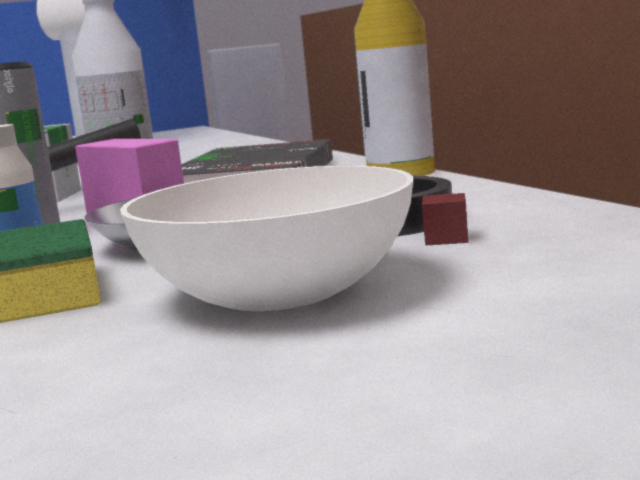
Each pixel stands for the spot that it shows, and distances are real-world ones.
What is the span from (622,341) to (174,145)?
422 mm

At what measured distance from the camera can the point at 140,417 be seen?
0.302 meters

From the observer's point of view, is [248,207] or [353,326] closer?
[353,326]

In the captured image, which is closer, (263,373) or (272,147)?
(263,373)

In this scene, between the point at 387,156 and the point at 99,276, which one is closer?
the point at 99,276

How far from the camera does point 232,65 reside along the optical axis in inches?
81.32

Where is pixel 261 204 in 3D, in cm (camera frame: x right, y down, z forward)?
(-3.5, -2.1, 49.8)

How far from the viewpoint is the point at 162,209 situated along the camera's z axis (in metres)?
0.464

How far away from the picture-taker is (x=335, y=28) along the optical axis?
1.477 metres

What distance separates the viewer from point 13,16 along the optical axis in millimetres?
1406

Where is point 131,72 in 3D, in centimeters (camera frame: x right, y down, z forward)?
(-18.0, -16.0, 80.0)

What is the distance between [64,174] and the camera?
843 mm

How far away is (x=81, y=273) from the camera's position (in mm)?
442

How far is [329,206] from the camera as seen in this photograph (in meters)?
0.490

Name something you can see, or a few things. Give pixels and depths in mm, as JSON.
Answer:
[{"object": "bowl", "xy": [271, 246], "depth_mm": 363}]

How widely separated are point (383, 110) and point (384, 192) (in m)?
0.294

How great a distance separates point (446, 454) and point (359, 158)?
67.9cm

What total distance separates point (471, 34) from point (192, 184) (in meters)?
0.705
